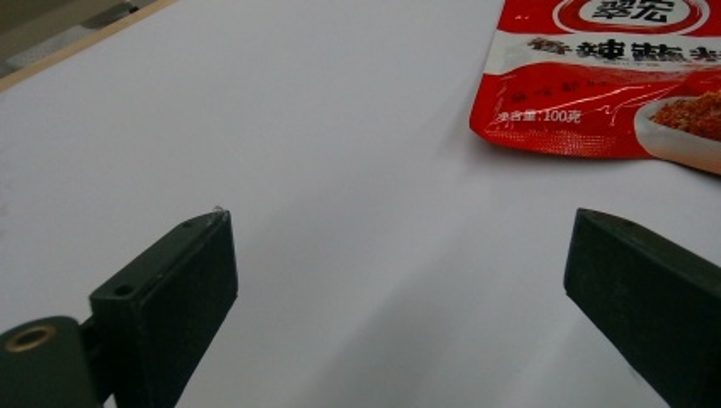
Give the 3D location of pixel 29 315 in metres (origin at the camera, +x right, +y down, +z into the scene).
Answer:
(-0.163, 0.055, 0.180)

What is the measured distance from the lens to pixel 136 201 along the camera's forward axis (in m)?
0.215

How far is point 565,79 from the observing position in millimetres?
185

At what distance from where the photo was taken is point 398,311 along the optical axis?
0.152 metres

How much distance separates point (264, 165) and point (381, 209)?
0.254ft

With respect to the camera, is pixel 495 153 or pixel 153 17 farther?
pixel 153 17

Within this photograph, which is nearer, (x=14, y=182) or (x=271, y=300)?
(x=271, y=300)

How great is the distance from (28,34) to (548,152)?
4.772 ft

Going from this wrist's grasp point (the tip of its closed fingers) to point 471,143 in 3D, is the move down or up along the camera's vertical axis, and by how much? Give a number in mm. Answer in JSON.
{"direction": "up", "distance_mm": 40}

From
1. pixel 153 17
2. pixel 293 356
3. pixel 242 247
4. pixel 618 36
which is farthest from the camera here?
pixel 153 17

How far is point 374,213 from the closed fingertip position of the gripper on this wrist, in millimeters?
69

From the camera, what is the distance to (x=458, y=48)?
0.251 m

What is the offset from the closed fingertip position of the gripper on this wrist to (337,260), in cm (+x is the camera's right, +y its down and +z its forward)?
(-2.0, 1.9, 5.7)

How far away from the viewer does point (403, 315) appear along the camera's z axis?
0.494 ft

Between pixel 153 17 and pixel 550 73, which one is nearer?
pixel 550 73

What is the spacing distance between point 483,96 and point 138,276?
18.5cm

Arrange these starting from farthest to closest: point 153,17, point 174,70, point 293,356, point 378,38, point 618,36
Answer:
1. point 153,17
2. point 174,70
3. point 378,38
4. point 618,36
5. point 293,356

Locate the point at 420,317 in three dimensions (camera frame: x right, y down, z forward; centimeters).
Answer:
(2.4, 4.6, 14.9)

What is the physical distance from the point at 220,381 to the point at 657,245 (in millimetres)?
151

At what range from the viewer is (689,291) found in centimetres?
6.3

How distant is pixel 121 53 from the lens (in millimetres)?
328

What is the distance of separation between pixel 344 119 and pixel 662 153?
0.537 feet

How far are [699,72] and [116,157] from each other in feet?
1.083

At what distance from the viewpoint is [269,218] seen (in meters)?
0.191

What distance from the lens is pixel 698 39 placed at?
21.3 centimetres

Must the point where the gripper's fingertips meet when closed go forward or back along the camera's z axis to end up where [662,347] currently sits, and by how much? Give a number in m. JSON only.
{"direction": "back", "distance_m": 0.044}

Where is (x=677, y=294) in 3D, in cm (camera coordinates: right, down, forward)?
(5.6, 1.6, 6.5)
